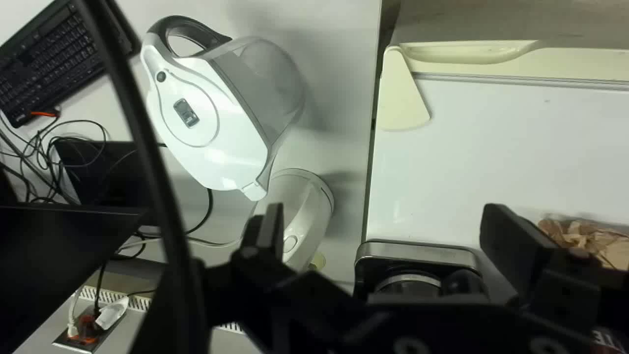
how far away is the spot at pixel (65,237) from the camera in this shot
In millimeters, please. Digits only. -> 686
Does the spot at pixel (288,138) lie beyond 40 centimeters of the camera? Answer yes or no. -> Yes.
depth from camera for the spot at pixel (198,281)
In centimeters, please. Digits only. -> 9.7
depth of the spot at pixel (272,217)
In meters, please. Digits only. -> 0.142
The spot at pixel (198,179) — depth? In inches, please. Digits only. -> 20.6
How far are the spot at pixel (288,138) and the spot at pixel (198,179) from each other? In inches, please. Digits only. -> 9.8
